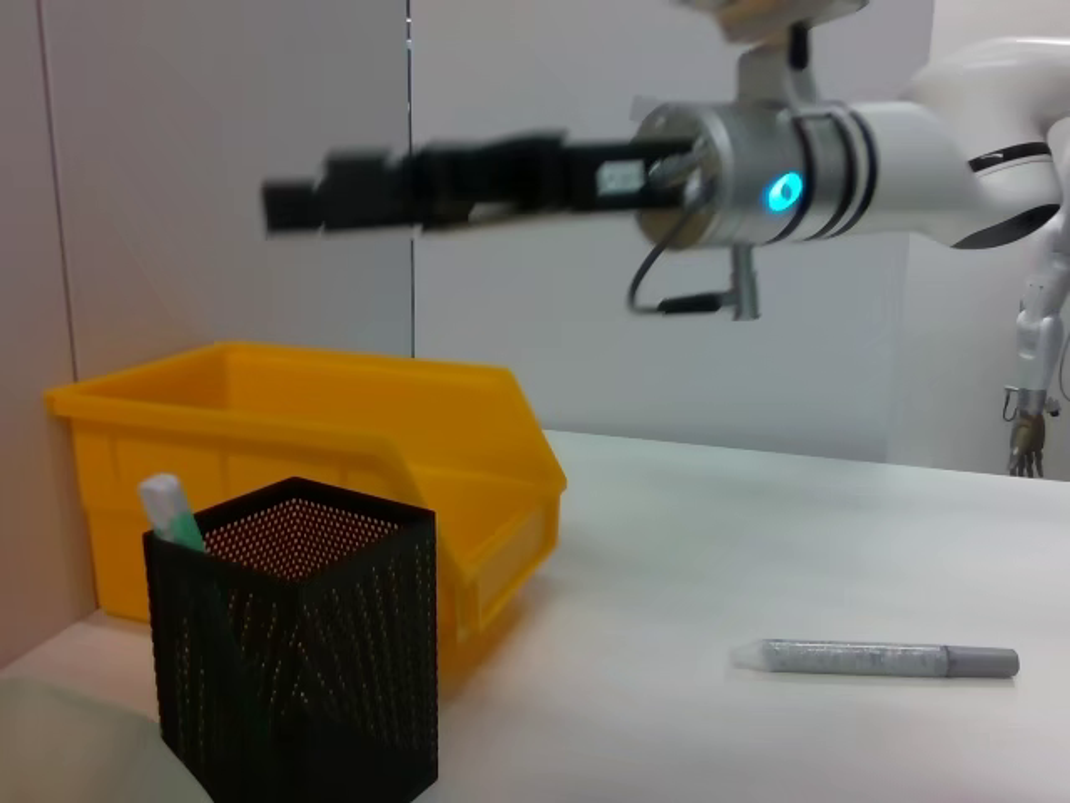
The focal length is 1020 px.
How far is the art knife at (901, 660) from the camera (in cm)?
45.8
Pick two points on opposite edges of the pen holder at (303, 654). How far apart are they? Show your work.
Physical span ~ 9.8 cm
Edge pixels: (152, 638), (437, 638)
Span in pixels = 437 - 152 = 285 px
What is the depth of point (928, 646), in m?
0.479
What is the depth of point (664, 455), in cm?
80.8
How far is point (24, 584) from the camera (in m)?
0.483
